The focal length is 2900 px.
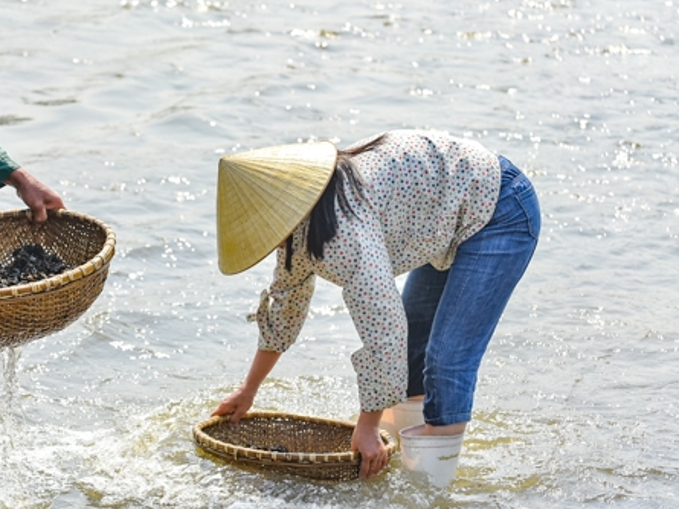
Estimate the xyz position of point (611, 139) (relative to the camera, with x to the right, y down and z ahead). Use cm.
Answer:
(162, -69, 1736)

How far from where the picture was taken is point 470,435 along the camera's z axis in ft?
35.8

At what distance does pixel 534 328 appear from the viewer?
42.1ft

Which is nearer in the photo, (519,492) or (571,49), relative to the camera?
(519,492)

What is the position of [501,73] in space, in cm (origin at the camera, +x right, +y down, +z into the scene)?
(109, -122, 1959)

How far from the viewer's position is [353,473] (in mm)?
9563

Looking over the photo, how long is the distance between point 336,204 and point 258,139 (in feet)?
28.4

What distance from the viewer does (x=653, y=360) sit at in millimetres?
12194

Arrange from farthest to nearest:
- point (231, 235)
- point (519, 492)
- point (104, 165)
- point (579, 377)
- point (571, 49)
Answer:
point (571, 49) > point (104, 165) > point (579, 377) > point (519, 492) > point (231, 235)

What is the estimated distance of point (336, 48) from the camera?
20.3 metres

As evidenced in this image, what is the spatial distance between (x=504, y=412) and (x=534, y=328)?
60.4 inches

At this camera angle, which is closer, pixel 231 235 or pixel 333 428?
pixel 231 235

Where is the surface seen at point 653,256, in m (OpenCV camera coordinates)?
(1.54, 0.01, 14.30)

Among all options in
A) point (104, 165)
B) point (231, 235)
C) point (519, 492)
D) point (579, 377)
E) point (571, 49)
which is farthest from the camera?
point (571, 49)

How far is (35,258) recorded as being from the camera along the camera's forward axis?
9.03 meters

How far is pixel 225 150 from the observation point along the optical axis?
16404mm

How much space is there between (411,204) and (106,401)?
116 inches

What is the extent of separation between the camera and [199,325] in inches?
499

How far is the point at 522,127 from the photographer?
1765 cm

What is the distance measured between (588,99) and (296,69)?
6.57ft

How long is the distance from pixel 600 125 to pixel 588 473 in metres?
7.60

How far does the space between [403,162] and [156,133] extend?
8289 millimetres
